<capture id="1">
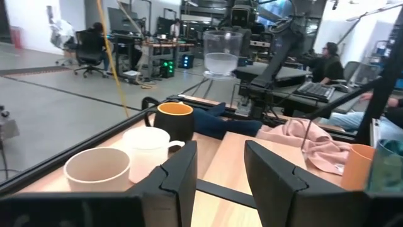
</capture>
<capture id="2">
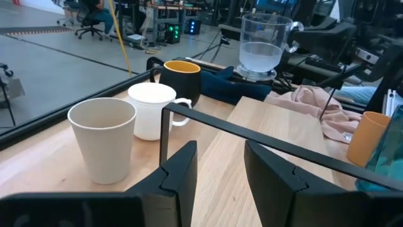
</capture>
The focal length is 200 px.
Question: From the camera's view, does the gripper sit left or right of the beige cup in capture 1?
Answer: right

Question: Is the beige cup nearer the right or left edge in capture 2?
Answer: left

